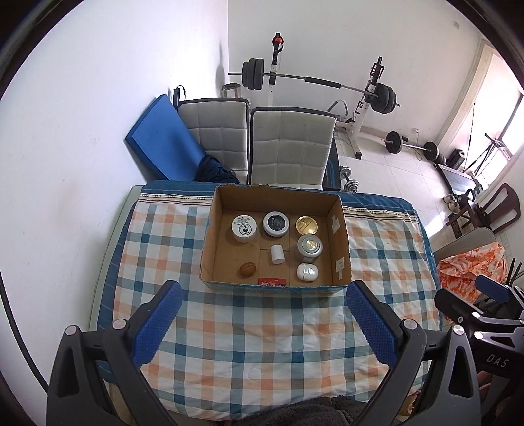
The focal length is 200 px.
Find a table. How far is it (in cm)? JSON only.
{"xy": [262, 331], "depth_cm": 43.1}
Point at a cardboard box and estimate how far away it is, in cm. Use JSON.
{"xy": [341, 244], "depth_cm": 48.7}
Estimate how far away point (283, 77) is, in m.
1.69
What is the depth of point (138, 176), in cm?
70.4
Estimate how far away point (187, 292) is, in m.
0.47
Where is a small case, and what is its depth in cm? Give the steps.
Location: (307, 271)
Opposite edges: (296, 271), (318, 274)
Apparent span = √((318 − 296)² + (274 − 271)²) = 22 px
Actual span ≈ 5.8 cm
Distance from the camera = focal length × actual span / apparent span = 200 × 5.8 / 22 = 52.7 cm
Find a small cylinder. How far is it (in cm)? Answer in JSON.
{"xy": [276, 255], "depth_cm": 51.5}
